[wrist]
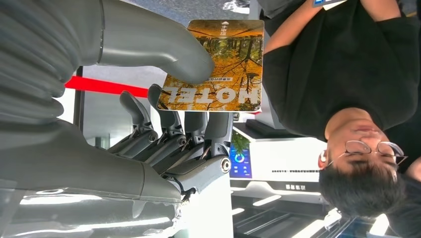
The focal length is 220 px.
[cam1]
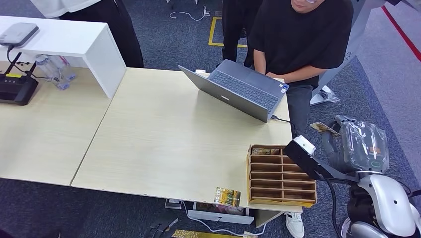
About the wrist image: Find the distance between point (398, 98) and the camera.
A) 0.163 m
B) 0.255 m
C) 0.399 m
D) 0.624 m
D) 0.624 m
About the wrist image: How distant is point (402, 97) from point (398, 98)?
0.009 m
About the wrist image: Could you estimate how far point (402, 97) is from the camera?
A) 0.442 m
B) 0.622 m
B) 0.622 m
